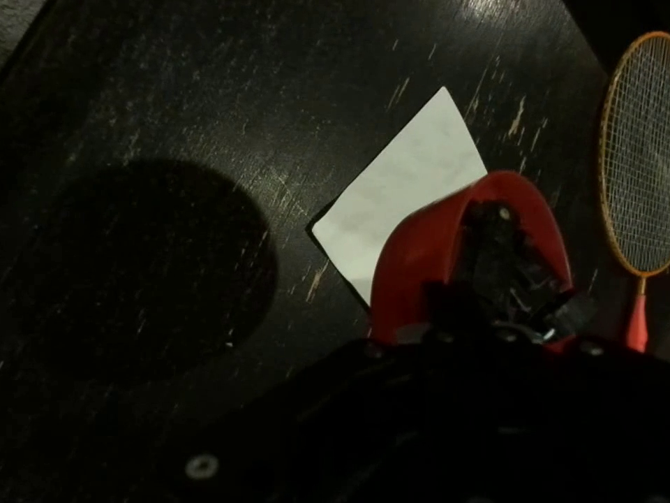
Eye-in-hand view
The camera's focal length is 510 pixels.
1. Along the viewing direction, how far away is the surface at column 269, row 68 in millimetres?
About 320 mm.
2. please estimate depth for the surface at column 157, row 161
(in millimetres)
I'd say 288 mm.
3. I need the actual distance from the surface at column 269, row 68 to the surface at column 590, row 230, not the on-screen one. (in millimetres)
The distance is about 421 mm.
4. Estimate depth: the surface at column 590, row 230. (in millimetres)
Somewhere near 567 mm.
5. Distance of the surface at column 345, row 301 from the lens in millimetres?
Roughly 371 mm.
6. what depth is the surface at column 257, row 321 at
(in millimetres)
Estimated at 332 mm.
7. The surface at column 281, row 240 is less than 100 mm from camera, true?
no
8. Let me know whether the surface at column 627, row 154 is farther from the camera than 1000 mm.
no
